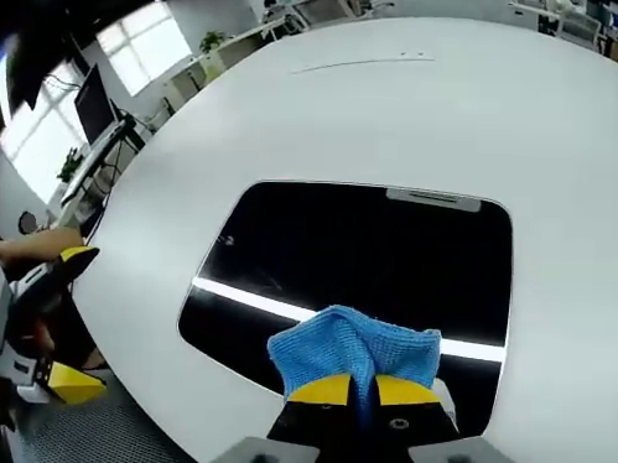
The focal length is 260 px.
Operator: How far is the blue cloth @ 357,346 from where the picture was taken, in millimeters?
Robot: around 104 mm
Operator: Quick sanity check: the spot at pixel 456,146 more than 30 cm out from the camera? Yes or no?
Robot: no
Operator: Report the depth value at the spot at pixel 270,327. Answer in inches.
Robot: around 6.3 in
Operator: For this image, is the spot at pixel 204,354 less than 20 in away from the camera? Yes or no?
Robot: yes
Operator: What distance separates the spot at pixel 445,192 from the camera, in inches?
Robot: around 6.8 in
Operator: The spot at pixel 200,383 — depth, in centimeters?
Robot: around 16.0 cm
